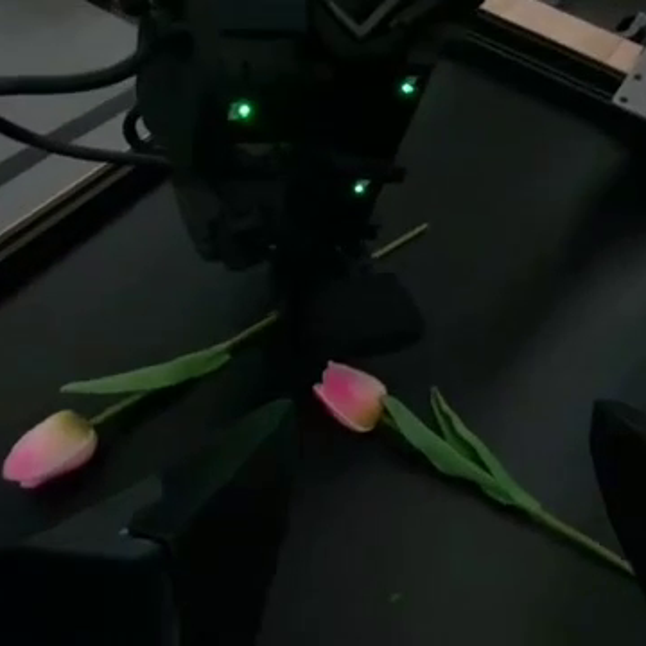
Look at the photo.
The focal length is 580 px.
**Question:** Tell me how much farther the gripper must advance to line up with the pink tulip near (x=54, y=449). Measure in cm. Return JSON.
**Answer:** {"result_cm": 17}

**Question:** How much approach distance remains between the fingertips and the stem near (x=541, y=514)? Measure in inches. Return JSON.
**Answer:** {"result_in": 8}

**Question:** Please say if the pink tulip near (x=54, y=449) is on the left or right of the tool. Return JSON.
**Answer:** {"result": "left"}

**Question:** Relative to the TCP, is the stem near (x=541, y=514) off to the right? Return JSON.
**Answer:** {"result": true}

